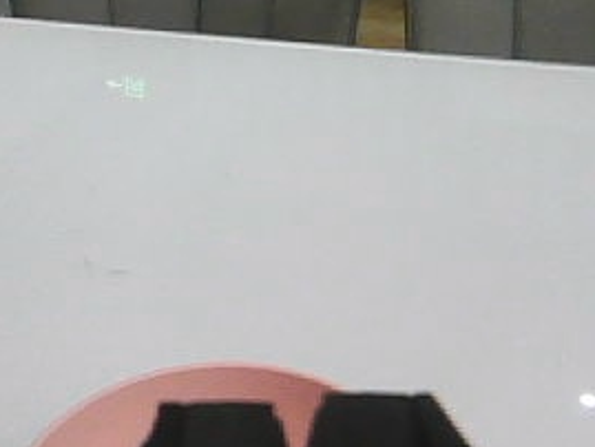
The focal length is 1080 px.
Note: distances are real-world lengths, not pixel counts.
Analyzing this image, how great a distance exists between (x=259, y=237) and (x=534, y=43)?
72.1cm

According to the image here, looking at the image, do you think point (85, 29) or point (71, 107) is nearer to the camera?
point (71, 107)

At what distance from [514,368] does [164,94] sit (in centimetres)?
40.6

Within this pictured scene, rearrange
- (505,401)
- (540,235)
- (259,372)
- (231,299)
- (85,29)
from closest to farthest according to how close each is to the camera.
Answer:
(259,372) < (505,401) < (231,299) < (540,235) < (85,29)

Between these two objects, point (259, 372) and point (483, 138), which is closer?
point (259, 372)

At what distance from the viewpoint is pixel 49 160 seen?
720 millimetres

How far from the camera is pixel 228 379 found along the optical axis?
16.26 inches

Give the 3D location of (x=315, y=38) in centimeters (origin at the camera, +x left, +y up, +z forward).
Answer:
(-2.1, 22.0, 128.0)

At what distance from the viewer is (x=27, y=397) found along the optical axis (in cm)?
49.4

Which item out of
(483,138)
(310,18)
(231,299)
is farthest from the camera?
(310,18)

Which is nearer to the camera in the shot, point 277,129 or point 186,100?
point 277,129

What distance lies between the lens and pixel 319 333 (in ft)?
1.768

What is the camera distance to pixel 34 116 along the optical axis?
31.09 inches

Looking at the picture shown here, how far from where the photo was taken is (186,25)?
55.16 inches

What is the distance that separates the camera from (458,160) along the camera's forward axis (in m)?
0.711

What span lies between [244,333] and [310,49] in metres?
0.417

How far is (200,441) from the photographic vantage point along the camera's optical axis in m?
0.104

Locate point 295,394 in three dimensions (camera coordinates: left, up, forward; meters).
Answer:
(0.001, -0.064, 0.410)

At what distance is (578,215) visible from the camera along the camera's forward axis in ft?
2.103

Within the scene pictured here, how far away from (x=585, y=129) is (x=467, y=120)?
8.0 cm

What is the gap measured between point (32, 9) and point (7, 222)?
0.767 m

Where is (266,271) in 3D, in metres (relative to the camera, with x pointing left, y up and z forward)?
(0.017, -0.026, 0.591)

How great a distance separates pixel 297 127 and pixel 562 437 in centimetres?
35.3
